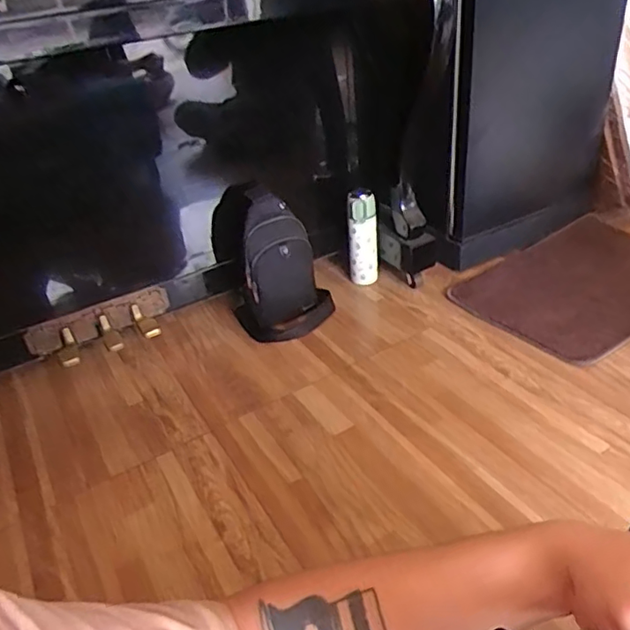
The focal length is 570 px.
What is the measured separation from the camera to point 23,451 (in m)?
1.099

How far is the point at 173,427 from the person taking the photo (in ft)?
3.569

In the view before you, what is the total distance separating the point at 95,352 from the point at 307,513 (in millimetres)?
681

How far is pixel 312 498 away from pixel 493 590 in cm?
59.0

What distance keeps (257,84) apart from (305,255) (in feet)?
1.427

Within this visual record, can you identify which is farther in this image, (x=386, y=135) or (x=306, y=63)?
(x=386, y=135)

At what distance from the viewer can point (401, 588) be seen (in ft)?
1.163

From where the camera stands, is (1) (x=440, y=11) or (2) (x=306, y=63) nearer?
(1) (x=440, y=11)

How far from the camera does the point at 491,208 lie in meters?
1.391

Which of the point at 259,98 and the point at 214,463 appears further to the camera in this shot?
the point at 259,98

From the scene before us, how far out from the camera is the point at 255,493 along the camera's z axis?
93.3 cm

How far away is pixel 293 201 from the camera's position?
1.811 meters

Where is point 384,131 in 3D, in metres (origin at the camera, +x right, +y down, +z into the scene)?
(0.175, -0.464, 1.435)

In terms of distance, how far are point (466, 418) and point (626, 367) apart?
1.075 ft

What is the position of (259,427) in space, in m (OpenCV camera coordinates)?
(-0.102, 0.209, 1.051)

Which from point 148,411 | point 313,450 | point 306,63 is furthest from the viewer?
point 306,63

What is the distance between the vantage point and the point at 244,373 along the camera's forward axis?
1.193 meters

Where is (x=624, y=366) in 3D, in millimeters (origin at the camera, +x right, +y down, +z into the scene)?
(582, 97, 1066)

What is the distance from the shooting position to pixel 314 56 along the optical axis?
1226 mm

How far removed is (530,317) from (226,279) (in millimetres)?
698

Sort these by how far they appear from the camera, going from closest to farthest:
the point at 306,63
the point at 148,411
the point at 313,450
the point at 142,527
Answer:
the point at 142,527 → the point at 313,450 → the point at 148,411 → the point at 306,63

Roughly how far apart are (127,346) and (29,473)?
357 mm

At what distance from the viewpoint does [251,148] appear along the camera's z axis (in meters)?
1.595
